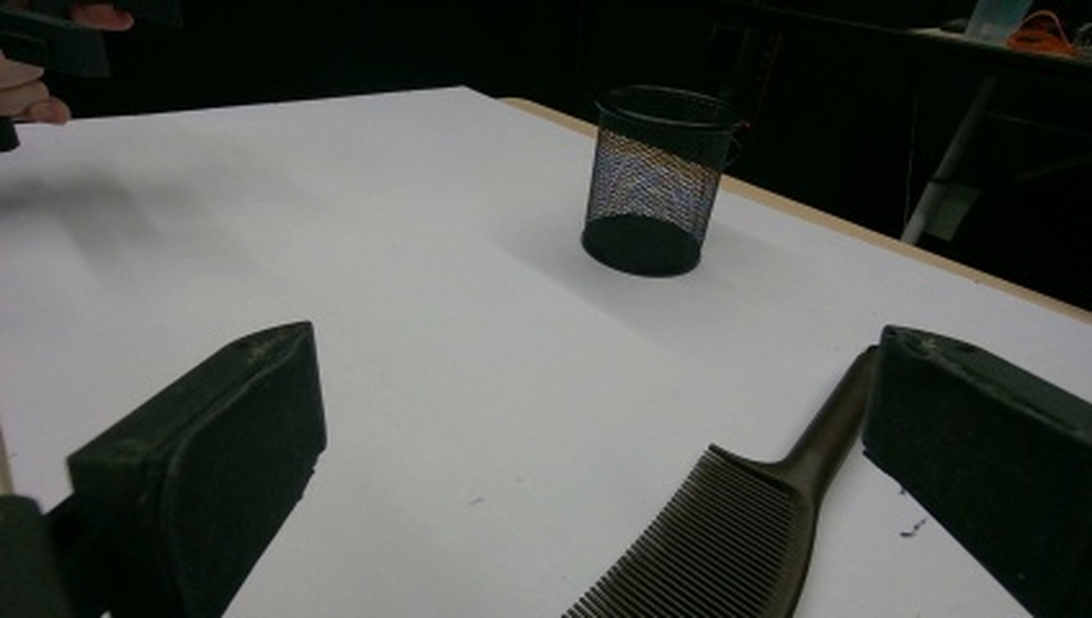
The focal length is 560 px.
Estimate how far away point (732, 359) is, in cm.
29.4
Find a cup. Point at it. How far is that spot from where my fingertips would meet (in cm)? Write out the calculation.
Where the fingertips would meet: pixel (589, 340), depth ≈ 11.2 cm
Cup: pixel (658, 181), depth ≈ 32.6 cm
Ahead = object depth - fingertip depth = 32.6 - 11.2 = 21.4 cm
Right of the fingertips ≈ 5.7 cm
Down from the fingertips ≈ -8.0 cm
Total distance = sqrt(ahead^2 + right^2 + down^2) = sqrt(21.4^2 + 5.7^2 + (-8.0)^2) = 23.5 cm
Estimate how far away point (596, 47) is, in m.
1.778
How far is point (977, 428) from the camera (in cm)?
7.0
